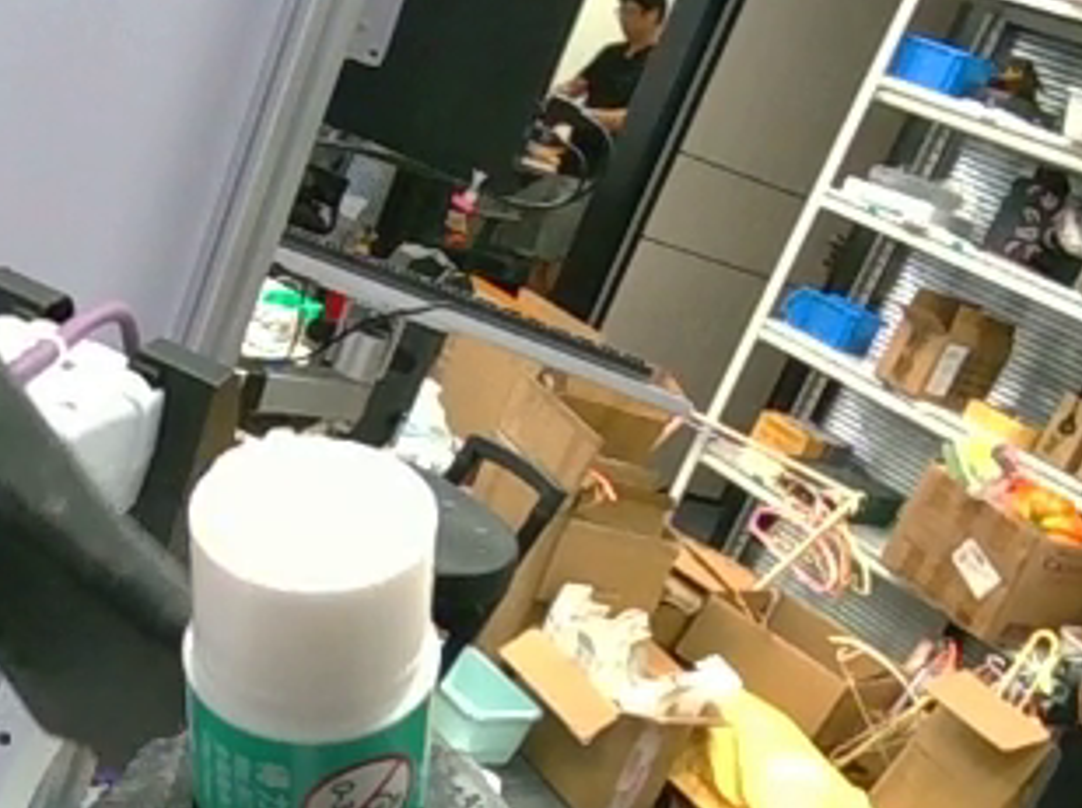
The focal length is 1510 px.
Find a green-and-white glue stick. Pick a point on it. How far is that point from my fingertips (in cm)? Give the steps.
Where the fingertips would meet: pixel (303, 776), depth ≈ 14.9 cm
Green-and-white glue stick: pixel (306, 785), depth ≈ 11.4 cm
Forward = object depth - fingertip depth = 11.4 - 14.9 = -3.5 cm
Right of the fingertips ≈ 0.1 cm
Down from the fingertips ≈ -0.4 cm
Distance = √(forward² + right² + down²) = √((-3.5)² + 0.1² + (-0.4)²) = 3.5 cm
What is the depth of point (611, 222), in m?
4.332
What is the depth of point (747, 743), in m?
3.170
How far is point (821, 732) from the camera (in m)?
3.431
